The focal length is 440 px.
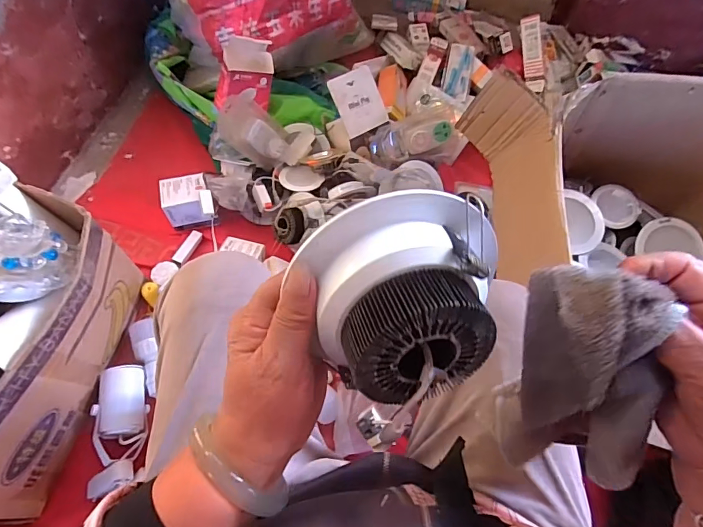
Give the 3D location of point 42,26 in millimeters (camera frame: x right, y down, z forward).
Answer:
(-602, -461, 850)

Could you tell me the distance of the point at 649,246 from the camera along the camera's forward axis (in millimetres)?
876

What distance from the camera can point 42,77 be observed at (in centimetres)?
88.1

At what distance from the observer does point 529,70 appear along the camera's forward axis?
3.768 ft

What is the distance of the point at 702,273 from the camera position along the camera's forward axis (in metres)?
0.227

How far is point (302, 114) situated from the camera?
1.002 metres

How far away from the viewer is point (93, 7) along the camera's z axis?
953 mm

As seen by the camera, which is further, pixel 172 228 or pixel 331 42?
pixel 331 42

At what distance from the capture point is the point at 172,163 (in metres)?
1.053

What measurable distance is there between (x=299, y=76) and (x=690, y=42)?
1.135m

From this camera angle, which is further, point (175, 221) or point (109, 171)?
point (109, 171)

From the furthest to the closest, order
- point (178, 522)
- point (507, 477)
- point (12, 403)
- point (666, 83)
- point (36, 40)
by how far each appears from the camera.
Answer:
point (36, 40)
point (666, 83)
point (12, 403)
point (507, 477)
point (178, 522)

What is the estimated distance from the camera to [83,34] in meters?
0.956

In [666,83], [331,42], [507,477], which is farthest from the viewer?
[331,42]

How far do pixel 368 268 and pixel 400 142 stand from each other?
0.786m

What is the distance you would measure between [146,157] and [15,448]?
684 millimetres

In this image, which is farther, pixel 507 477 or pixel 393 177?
pixel 393 177

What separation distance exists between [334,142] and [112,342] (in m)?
0.608

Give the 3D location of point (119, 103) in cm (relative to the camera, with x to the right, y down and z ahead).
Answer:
(-59.4, -41.1, 111.8)

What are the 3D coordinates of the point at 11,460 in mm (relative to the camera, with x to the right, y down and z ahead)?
(-478, 278, 614)

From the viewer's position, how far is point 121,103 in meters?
1.120

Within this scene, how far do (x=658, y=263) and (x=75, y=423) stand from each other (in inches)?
33.57

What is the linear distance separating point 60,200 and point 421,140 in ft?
2.256
